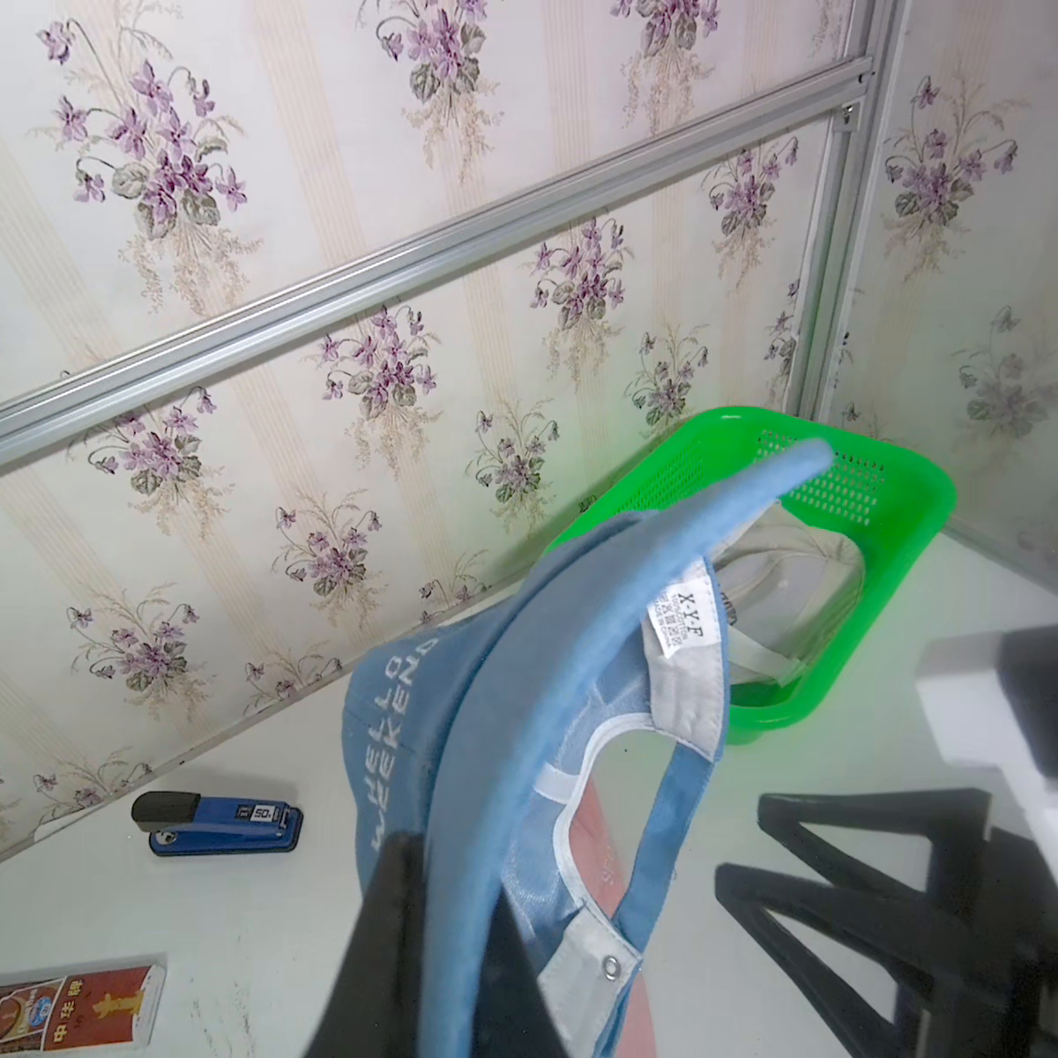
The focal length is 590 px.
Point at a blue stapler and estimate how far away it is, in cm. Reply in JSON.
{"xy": [189, 824], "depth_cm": 54.6}
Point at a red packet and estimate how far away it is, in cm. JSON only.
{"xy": [84, 1011], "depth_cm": 48.4}
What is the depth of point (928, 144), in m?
0.603
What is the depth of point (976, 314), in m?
0.627
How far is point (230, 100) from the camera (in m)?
0.429
